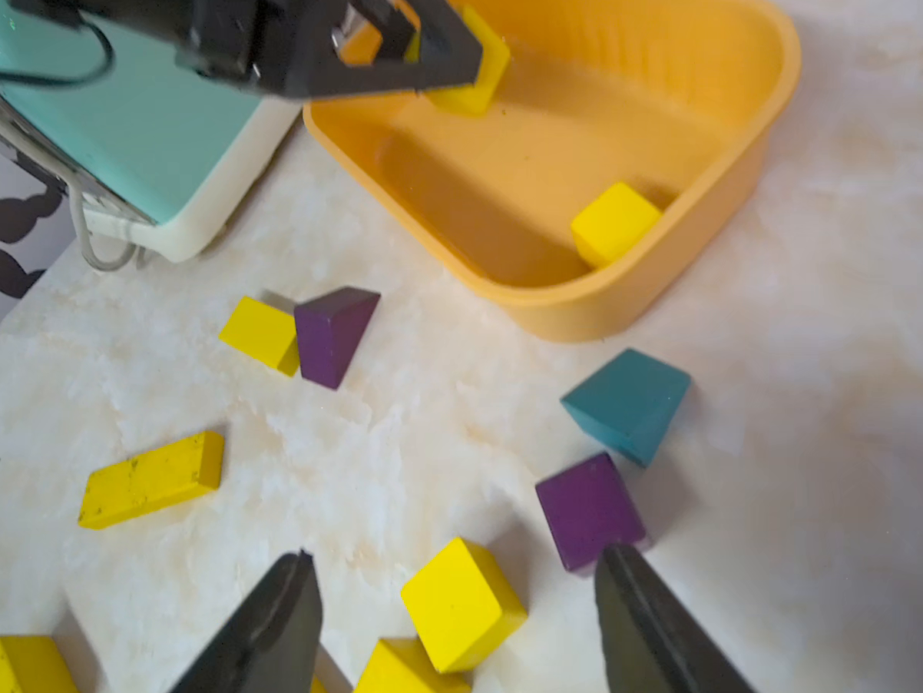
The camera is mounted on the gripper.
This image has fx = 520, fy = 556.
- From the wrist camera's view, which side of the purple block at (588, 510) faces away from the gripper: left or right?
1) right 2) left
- 1)
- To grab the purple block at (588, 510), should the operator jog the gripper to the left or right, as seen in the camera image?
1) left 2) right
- 2)
